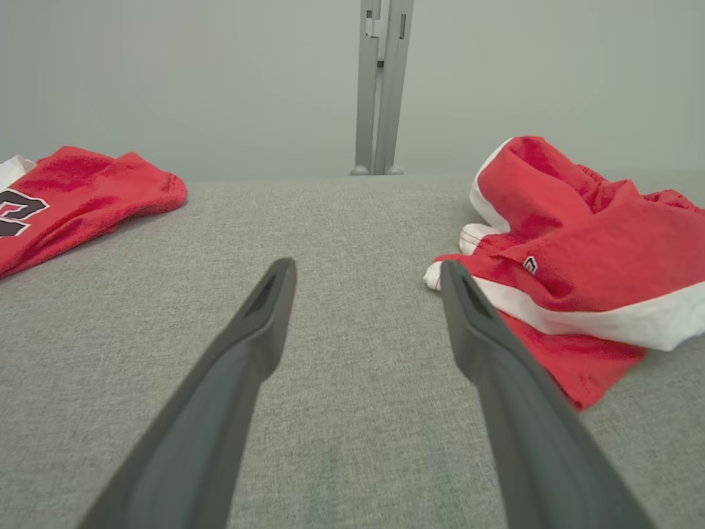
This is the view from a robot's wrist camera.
What is the distance between the camera and the spot at pixel 385,106? Use a full sentence.
Seen from the camera, the spot at pixel 385,106 lies at a depth of 63.1 centimeters.

Does the gap between the lens and the spot at pixel 487,358 exceed 6 centimeters? Write 1 for yes and 0 for no.
1

What's the depth to the spot at pixel 340,87? Use a full sentence.
The spot at pixel 340,87 is at a depth of 60.4 centimeters.

